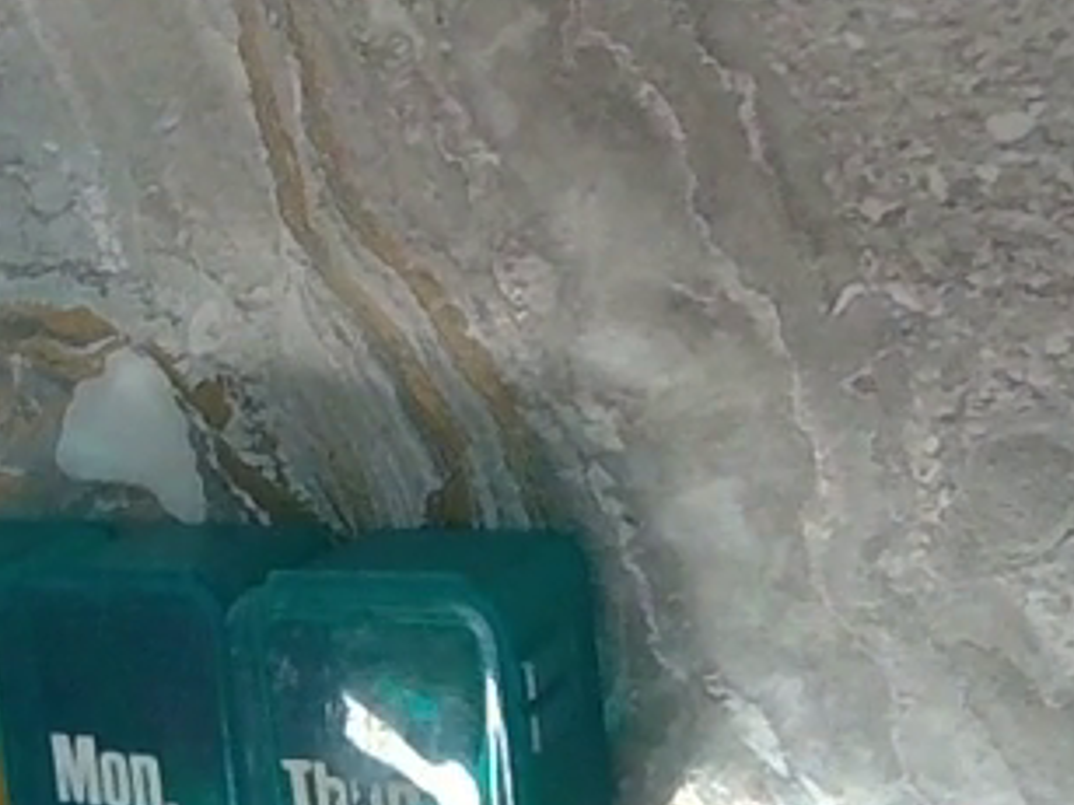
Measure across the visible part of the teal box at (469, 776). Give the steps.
Real size ≈ 3.4 cm
Edges: (247, 789), (610, 769)
Size in the image = √((610 - 247)² + (789 - 769)²) = 364 px
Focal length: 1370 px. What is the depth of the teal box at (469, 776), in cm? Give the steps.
Depth = focal length · real size / size in the image = 1370 · 3.4 / 364 = 12.8 cm
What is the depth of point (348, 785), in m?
0.121
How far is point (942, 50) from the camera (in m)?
0.120
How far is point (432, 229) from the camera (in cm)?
14.0
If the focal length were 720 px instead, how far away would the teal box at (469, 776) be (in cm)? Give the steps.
Depth = focal length · real size / size in the image = 720 · 3.4 / 364 = 6.7 cm
